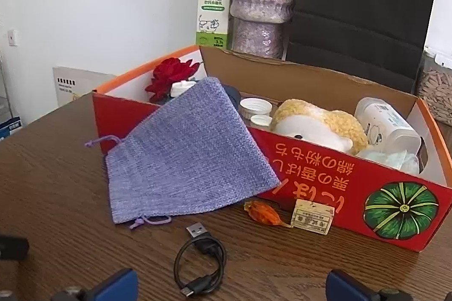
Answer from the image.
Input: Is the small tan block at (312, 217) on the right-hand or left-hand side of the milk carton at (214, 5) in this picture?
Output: right
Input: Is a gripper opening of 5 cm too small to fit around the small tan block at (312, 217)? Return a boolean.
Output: False
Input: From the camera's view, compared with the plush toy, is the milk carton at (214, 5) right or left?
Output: left
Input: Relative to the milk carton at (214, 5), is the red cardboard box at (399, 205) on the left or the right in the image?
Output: right
